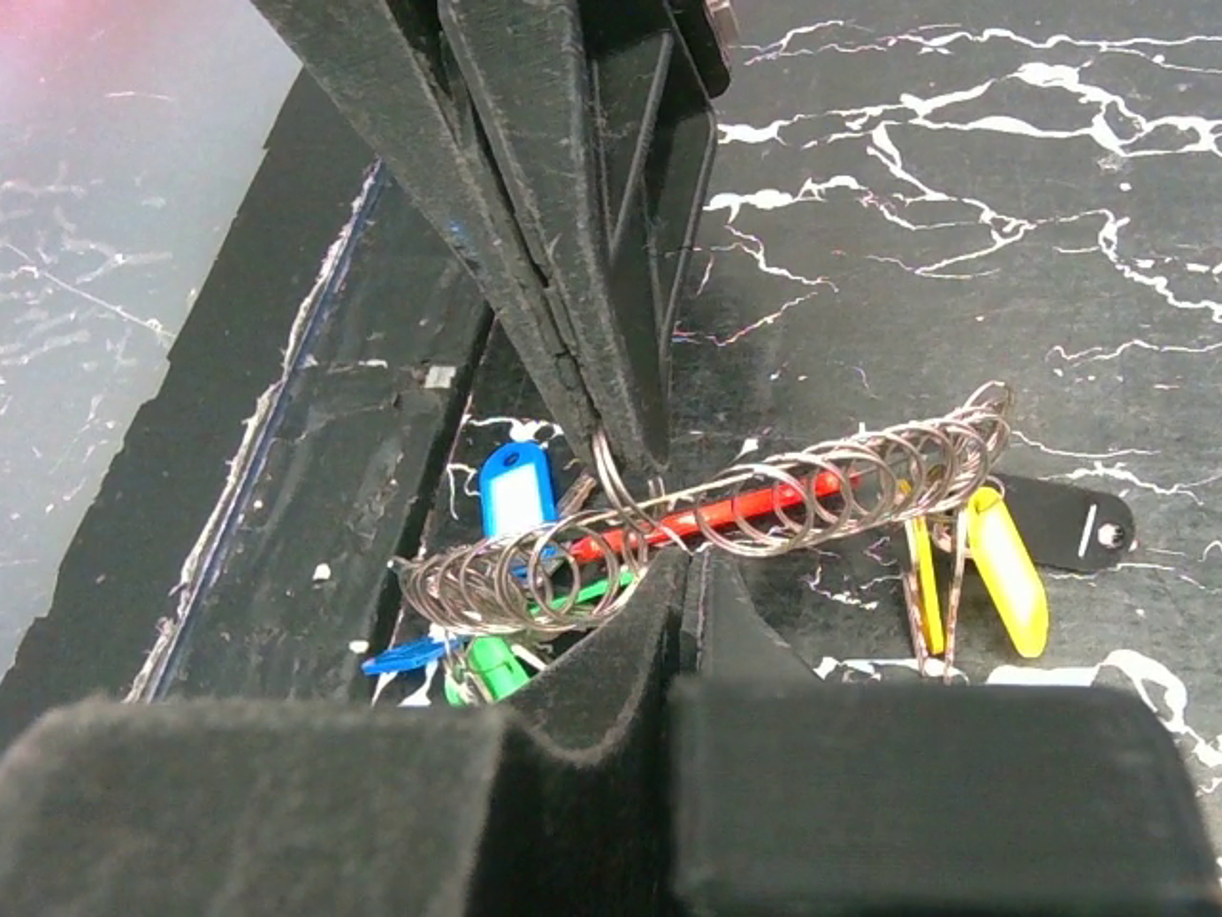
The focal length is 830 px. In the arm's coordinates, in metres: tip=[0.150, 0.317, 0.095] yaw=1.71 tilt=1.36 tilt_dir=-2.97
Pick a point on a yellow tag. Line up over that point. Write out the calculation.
Yellow tag: at (999, 554)
Where the gripper would land: (751, 675)
Gap right in the image ≈ 0.064 m
Gap up in the image ≈ 0.020 m
Image right, in the arm's axes = (cos(yaw), sin(yaw)) = (cos(1.71), sin(1.71)) = (-0.139, 0.990)
Image up, in the arm's axes = (-sin(yaw), cos(yaw)) = (-0.990, -0.139)
Move = gap right × image right + gap up × image up = 0.064 × (-0.139, 0.990) + 0.020 × (-0.990, -0.139) = (-0.029, 0.061) m
New position = tip + move = (0.150, 0.317) + (-0.029, 0.061) = (0.121, 0.378) m
Length of the move = √((-0.029)² + 0.061²) = 0.068 m
Lined up before moving (within 0.02 m)? 0.068 ≥ 0.02, so no
